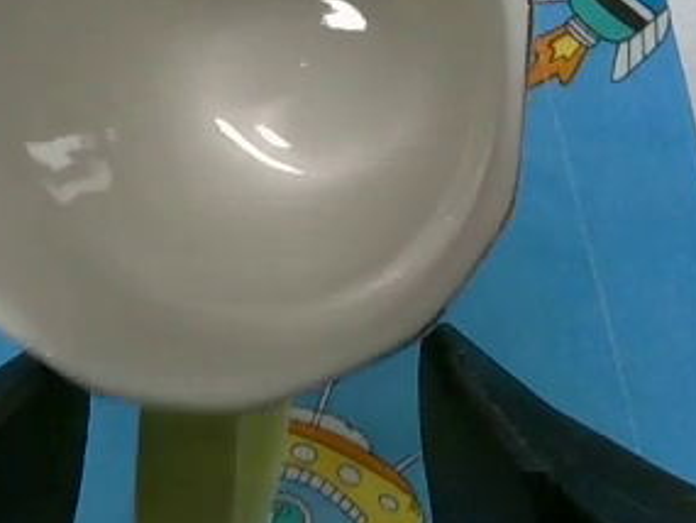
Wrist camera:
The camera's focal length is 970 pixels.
At what distance from the camera does the spot at (304, 252) appear?
128 millimeters, roughly.

In terms of distance to the camera, which is greater: the spot at (587, 164) or the spot at (516, 94)?
The spot at (587, 164) is the farther one.

Give an estimate of the distance between the spot at (516, 94) and the spot at (396, 311).
roughly 30 millimeters

